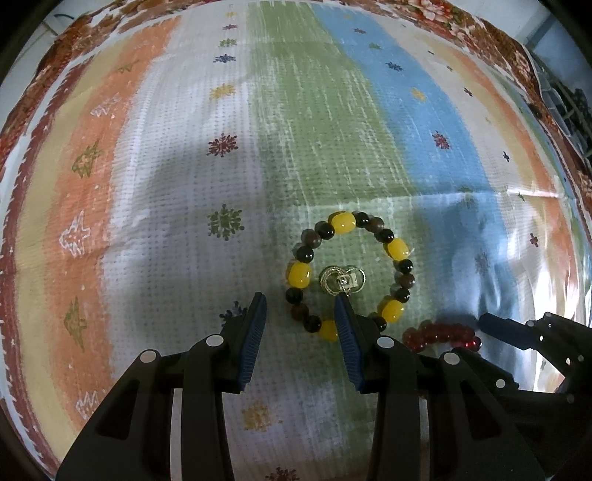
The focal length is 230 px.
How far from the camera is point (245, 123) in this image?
0.145 metres

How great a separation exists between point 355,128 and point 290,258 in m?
0.113

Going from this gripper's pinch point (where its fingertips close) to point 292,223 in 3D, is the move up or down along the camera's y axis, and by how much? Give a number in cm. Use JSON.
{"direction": "up", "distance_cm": 4.7}

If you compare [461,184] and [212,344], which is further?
[461,184]

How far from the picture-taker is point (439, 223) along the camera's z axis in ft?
0.479

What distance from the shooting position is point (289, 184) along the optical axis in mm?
137

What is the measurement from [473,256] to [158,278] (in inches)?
8.83

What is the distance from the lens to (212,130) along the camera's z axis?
0.140 meters

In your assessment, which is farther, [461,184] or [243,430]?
[461,184]

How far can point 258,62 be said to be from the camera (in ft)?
0.539

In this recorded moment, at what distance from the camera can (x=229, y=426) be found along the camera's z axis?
96 mm

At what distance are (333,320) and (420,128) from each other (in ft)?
0.593

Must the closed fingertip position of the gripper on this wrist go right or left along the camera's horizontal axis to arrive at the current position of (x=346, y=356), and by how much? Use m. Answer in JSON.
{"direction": "right", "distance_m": 0.020}

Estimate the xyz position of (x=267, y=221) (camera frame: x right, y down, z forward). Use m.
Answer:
(-0.019, -0.013, 0.130)

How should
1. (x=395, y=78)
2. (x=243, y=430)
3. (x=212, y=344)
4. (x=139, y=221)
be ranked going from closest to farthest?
1. (x=212, y=344)
2. (x=243, y=430)
3. (x=139, y=221)
4. (x=395, y=78)

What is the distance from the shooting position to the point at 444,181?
15.6 centimetres

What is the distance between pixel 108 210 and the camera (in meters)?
0.116

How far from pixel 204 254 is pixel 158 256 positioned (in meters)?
0.030

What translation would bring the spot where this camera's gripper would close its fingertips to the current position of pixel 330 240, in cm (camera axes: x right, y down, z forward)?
(1.8, -3.7, 0.2)

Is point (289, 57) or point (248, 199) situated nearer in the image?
point (248, 199)

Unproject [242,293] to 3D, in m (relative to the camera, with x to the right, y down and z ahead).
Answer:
(-0.031, 0.027, 0.119)

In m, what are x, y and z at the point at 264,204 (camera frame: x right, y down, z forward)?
(-0.021, -0.024, 0.132)

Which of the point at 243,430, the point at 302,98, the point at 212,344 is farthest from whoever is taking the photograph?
the point at 302,98

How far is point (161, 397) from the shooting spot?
0.170 ft

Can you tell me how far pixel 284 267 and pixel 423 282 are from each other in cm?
9.3

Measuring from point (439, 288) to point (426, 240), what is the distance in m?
0.035

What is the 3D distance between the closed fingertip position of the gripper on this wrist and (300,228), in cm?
4.4
